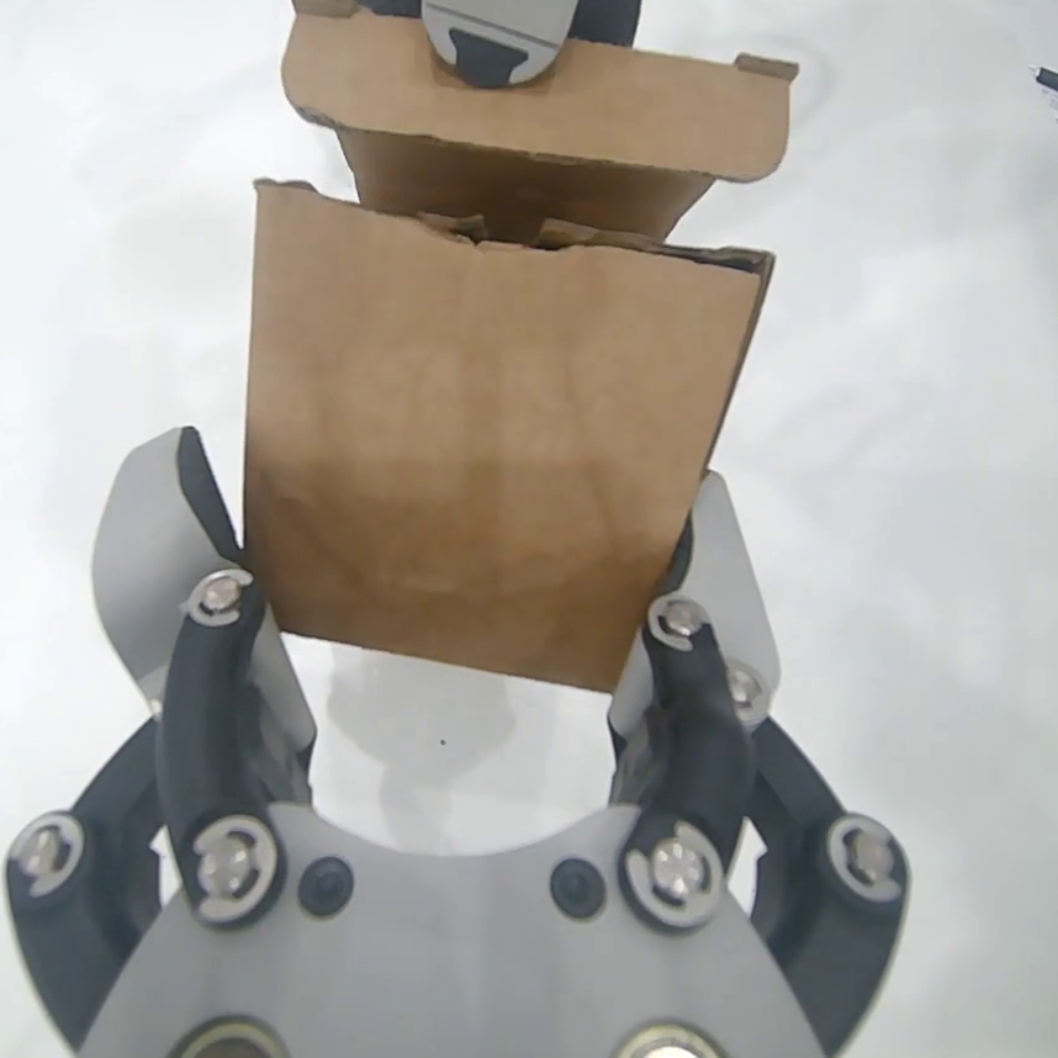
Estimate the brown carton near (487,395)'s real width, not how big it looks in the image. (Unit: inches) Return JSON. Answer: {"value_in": 3.0}
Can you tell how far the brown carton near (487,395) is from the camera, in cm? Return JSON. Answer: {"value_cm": 9.5}
